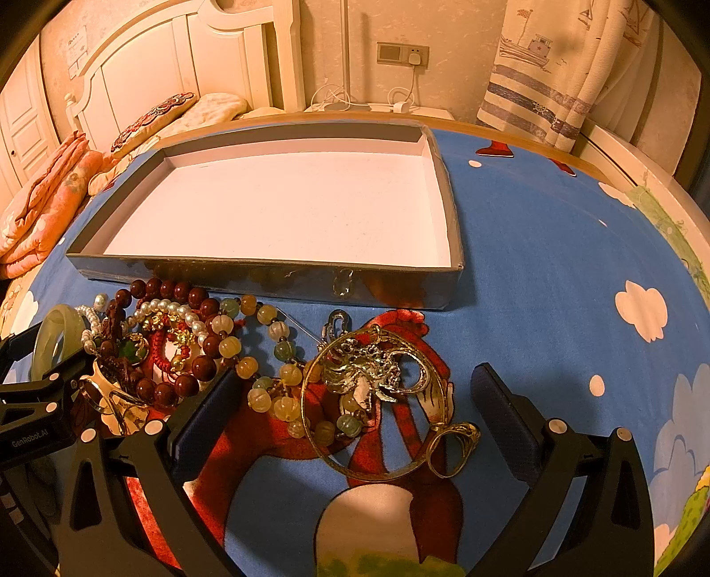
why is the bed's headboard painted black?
It isn't black, the headboard is white or cream.

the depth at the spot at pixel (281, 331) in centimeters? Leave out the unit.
12.1

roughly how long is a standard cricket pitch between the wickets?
about 20 metres

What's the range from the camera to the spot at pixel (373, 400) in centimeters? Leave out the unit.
10.8

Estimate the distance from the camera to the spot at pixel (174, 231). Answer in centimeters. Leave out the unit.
17.4

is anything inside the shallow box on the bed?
No, the box is empty.

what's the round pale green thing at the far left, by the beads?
a bangle, looks like jade

